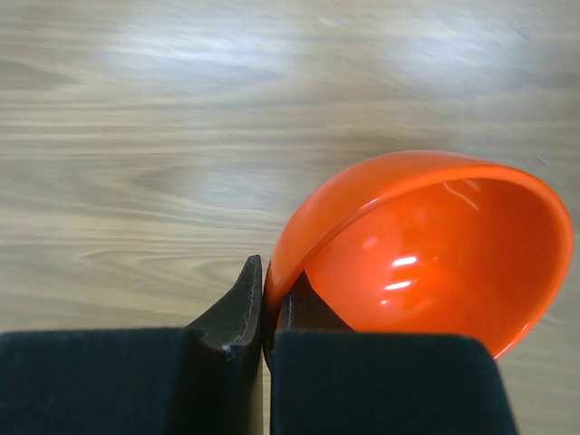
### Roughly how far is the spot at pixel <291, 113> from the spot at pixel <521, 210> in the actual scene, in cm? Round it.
13 centimetres

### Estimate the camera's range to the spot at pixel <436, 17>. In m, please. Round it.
0.18 metres

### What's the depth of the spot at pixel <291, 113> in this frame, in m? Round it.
0.21 metres

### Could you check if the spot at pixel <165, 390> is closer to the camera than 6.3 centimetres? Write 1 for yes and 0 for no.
1

